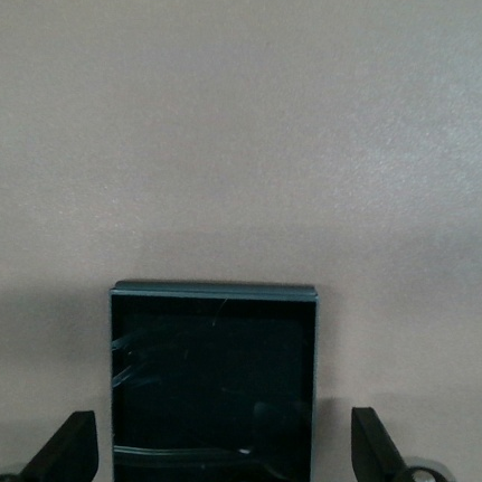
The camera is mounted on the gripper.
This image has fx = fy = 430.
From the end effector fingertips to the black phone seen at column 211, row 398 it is 2 centimeters.
